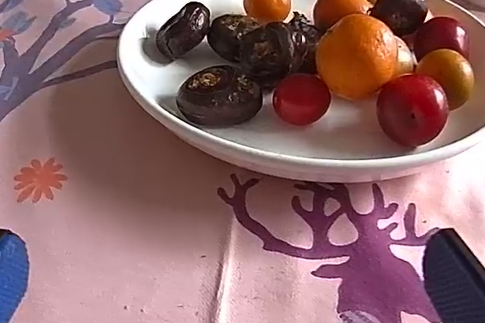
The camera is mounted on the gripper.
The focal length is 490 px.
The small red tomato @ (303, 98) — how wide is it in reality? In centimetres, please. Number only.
3.1
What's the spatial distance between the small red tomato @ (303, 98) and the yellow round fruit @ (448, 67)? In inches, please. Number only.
3.5
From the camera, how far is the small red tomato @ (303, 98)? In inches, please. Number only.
10.2
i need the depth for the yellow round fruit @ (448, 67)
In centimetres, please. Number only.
25.8
